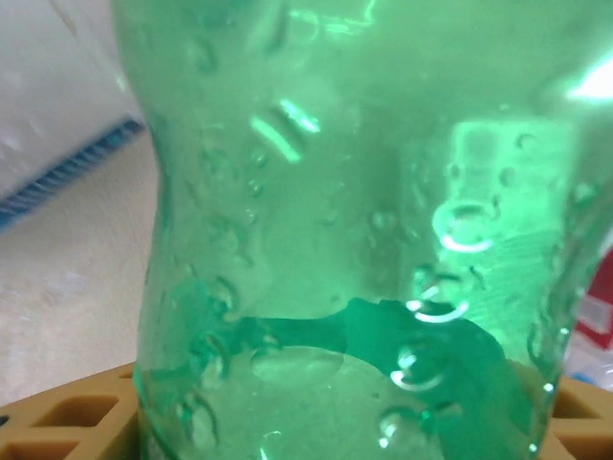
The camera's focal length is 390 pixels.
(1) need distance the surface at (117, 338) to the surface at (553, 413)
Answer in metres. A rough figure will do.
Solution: 0.15
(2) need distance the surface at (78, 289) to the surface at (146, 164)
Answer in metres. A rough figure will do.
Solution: 0.06
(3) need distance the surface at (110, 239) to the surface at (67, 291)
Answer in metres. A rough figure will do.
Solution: 0.03
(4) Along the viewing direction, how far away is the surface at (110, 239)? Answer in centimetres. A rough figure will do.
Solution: 15
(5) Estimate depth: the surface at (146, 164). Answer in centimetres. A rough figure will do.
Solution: 15
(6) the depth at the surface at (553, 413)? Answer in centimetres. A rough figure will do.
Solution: 7
